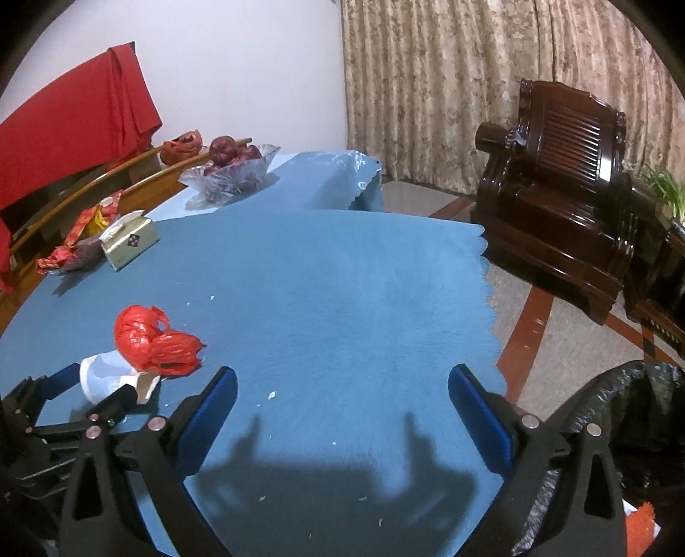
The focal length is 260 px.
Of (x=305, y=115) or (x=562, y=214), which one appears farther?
(x=305, y=115)

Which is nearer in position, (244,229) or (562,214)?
(244,229)

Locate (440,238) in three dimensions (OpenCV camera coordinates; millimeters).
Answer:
(122, -67, 308)

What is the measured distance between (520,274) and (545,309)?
23.6cm

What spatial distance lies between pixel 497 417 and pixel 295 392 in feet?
0.49

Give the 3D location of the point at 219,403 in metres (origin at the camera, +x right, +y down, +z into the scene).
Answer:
(-0.048, 0.043, 0.087)

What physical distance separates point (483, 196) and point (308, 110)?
5.355 ft

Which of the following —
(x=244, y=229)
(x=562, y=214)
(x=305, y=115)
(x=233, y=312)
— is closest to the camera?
(x=233, y=312)

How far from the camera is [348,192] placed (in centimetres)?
73.2

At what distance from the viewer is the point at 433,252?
0.963 ft

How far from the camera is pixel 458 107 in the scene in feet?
4.66

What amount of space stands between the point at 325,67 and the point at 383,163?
3.480 ft

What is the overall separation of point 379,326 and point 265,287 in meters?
0.13

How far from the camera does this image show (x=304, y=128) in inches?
73.07

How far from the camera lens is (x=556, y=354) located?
680mm

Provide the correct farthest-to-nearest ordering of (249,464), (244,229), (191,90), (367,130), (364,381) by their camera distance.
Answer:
(367,130), (191,90), (244,229), (364,381), (249,464)

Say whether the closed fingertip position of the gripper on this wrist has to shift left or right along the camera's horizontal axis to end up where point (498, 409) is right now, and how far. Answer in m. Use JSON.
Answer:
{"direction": "right", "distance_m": 0.050}

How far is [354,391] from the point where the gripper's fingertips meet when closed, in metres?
0.06

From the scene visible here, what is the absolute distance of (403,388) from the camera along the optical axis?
0.585 ft

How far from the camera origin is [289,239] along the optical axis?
1.148 ft

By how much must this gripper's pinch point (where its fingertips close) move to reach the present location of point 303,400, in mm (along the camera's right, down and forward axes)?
(-30, 41, 49)

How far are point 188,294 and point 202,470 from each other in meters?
0.22

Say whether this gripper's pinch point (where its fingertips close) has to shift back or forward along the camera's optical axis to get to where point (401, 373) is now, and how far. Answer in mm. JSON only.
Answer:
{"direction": "forward", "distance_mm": 58}

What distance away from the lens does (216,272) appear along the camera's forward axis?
316 millimetres

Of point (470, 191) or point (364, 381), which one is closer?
point (364, 381)

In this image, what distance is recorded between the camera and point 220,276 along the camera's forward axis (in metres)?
0.31

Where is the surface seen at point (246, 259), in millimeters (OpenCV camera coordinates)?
(-127, -44, 330)
